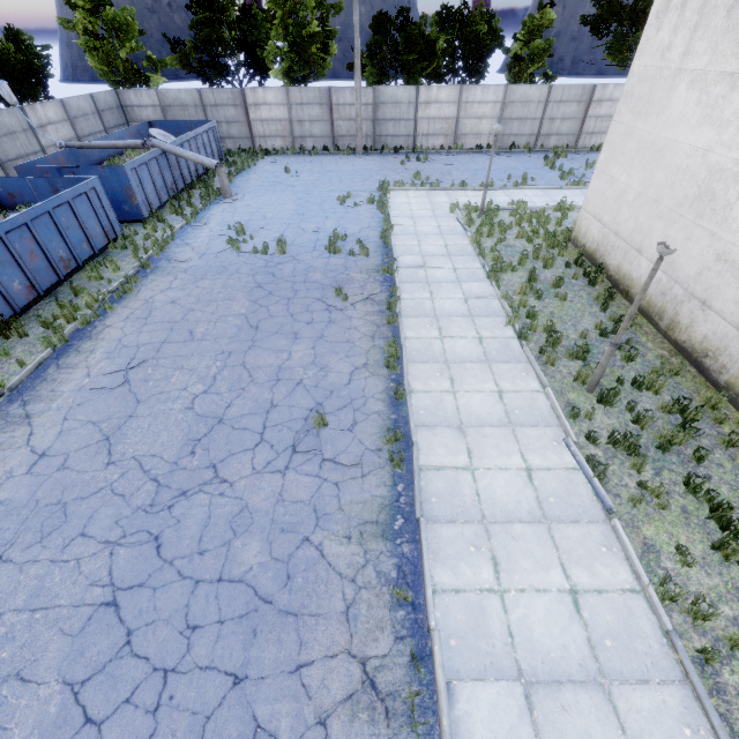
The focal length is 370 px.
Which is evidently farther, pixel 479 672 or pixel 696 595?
pixel 696 595

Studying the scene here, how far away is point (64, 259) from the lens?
39.5 feet

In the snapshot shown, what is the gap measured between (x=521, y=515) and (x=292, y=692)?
4067 mm

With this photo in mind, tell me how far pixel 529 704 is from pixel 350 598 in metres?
2.42

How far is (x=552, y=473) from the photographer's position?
6.65m

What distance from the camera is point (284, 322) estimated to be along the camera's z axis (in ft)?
34.0

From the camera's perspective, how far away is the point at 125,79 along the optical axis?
87.9ft

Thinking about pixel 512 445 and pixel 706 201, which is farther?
pixel 706 201

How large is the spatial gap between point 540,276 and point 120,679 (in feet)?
44.4

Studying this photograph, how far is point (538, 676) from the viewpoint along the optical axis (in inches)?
179

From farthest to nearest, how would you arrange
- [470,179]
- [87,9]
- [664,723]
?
[87,9] > [470,179] > [664,723]

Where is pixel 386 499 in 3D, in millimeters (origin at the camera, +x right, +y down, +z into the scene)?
(286, 2219, 6312)

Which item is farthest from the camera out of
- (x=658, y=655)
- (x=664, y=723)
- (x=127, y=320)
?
(x=127, y=320)

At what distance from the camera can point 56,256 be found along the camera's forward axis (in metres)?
11.7

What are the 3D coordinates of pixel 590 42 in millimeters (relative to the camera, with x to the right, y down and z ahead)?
(45219, -66944, 75562)

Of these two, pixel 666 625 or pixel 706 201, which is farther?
pixel 706 201

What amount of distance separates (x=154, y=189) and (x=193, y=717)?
62.9ft

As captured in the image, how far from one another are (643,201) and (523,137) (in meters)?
20.1

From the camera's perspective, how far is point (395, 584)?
209 inches

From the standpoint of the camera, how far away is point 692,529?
5875 mm

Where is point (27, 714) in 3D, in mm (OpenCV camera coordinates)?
(-4003, 4030, 4320)

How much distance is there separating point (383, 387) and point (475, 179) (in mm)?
17777

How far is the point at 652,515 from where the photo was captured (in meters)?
6.05
